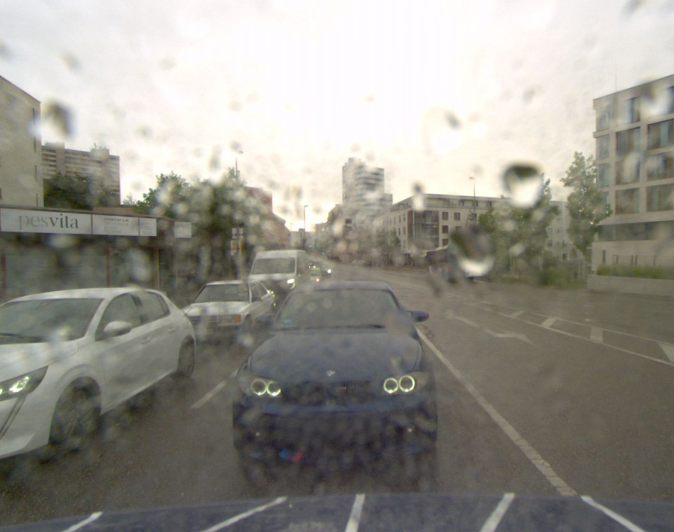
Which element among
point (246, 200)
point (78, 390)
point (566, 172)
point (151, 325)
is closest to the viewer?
point (78, 390)

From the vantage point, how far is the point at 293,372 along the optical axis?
368cm

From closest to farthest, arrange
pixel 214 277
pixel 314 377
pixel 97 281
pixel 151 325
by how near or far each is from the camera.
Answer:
pixel 314 377, pixel 151 325, pixel 97 281, pixel 214 277

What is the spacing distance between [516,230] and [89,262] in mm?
28216

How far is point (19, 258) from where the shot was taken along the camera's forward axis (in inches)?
697

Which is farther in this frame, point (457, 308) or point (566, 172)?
point (566, 172)

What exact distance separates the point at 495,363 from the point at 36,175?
162ft

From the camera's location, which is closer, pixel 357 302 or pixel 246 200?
pixel 357 302

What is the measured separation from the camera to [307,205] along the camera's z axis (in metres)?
65.5

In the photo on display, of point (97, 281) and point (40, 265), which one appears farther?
point (97, 281)

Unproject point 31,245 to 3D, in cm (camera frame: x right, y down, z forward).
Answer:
(-1188, -79, 1800)

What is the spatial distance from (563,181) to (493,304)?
35.9 feet

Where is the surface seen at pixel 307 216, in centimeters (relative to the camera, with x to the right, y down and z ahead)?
(-417, -724, 6558)

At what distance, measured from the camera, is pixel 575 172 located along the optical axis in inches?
911

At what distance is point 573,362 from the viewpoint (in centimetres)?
713

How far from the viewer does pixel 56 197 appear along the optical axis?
59.1 m

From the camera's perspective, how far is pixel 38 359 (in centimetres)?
429

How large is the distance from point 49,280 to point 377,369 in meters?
19.0

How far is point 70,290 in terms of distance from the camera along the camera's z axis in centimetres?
1913

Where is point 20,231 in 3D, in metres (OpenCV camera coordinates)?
(-11.34, -1.24, 16.61)

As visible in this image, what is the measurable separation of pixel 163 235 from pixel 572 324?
17.6m

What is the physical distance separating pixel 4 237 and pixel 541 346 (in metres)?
18.9

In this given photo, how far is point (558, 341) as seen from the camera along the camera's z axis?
8.95 metres
